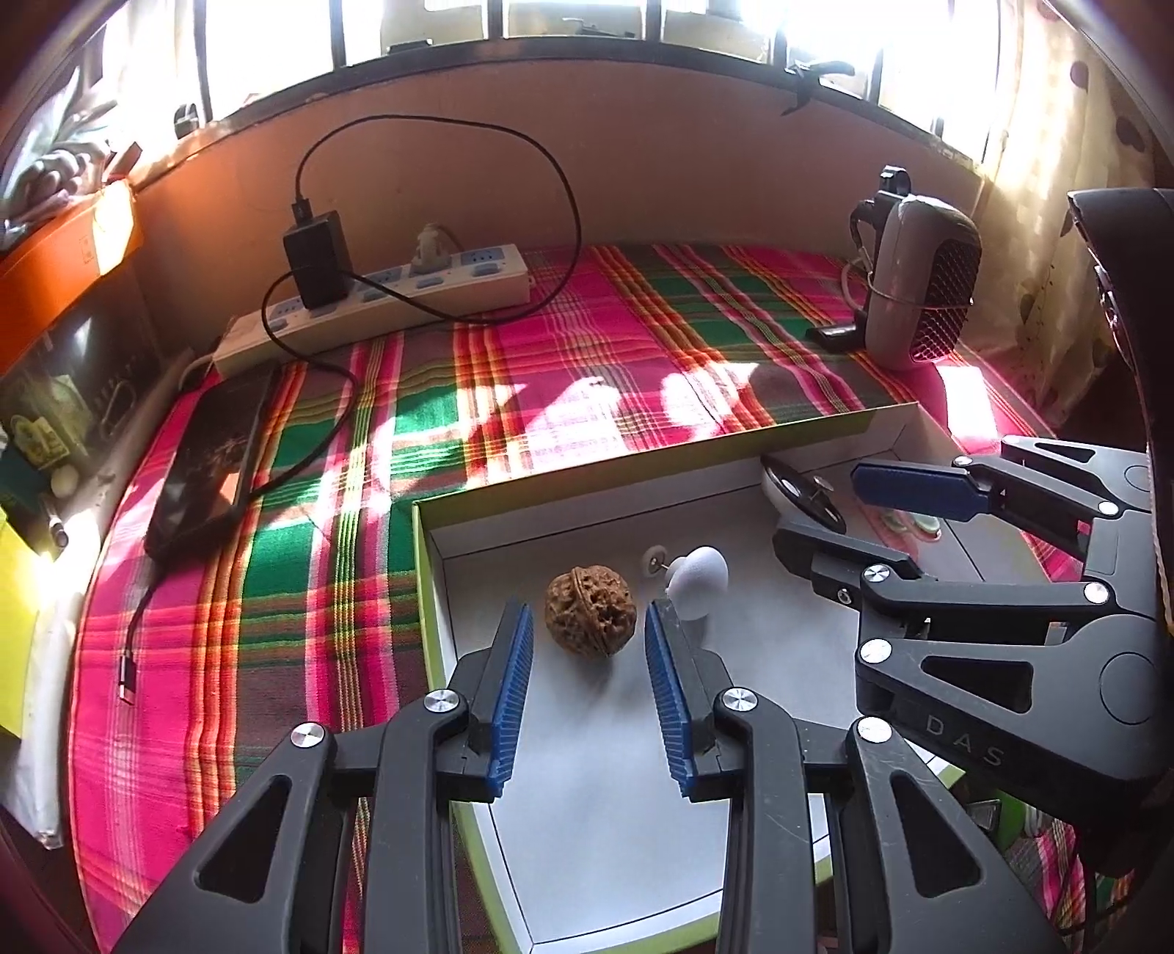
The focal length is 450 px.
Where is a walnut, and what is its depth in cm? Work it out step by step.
Pixel: (588, 601)
Endpoints: (545, 611), (635, 611)
Size in pixels = 635 − 545 = 90 px
Real size ≈ 2.8 cm
Distance = focal length × real size ÷ size in pixels = 450 × 2.8 ÷ 90 = 14.0 cm
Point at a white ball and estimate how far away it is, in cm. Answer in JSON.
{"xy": [698, 577], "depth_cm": 14.0}
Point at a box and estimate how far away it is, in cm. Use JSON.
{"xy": [593, 853], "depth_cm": 10.4}
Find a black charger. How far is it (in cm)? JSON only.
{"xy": [315, 249], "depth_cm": 24.3}
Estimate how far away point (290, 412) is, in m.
0.235
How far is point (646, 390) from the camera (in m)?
0.238
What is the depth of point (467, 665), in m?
0.091
